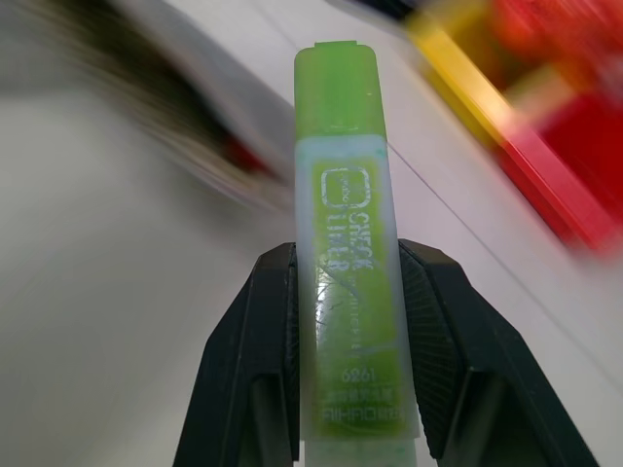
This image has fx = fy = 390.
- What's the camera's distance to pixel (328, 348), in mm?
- 74 millimeters
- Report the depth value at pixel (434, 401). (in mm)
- 65 millimeters
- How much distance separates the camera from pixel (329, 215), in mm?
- 83 millimeters
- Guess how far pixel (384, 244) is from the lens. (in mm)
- 81 millimeters
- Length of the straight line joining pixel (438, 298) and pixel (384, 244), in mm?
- 17 millimeters
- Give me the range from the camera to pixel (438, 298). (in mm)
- 67 millimeters
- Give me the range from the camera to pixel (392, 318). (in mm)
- 75 millimeters
